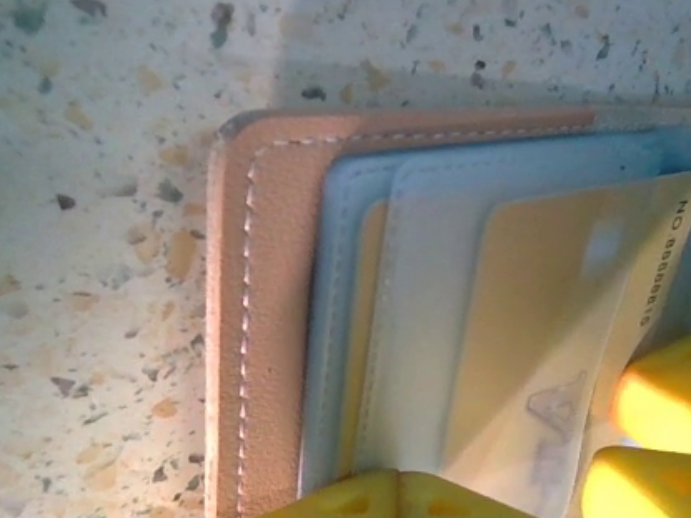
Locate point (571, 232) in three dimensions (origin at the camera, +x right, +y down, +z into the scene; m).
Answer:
(0.034, -0.004, 0.096)

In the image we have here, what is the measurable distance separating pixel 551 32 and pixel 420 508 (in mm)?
65

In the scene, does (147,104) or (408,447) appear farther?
(408,447)

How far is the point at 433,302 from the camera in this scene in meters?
0.086

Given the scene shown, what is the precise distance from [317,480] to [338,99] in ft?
0.163

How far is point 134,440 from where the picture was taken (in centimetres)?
7.9

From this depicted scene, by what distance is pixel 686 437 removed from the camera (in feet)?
0.384

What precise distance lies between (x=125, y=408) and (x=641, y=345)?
93 mm

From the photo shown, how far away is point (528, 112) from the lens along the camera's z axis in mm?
88

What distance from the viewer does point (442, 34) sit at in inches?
3.11

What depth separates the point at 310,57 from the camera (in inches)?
2.82

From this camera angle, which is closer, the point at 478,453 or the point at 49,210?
the point at 49,210

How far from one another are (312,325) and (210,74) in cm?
3.1

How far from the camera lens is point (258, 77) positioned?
70 millimetres

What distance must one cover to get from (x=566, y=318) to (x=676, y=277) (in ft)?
0.104

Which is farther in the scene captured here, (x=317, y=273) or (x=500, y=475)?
(x=500, y=475)

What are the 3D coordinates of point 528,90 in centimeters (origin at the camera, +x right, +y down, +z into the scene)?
(2.6, -2.4, 9.0)

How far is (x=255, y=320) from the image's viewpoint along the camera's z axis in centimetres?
7.6

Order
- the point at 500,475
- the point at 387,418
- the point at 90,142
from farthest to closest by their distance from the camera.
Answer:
the point at 500,475
the point at 387,418
the point at 90,142

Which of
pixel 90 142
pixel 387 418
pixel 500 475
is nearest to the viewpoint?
pixel 90 142

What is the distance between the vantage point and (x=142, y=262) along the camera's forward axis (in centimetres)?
7.1

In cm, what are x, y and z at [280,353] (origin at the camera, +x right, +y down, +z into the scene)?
(-0.8, 1.2, 7.9)
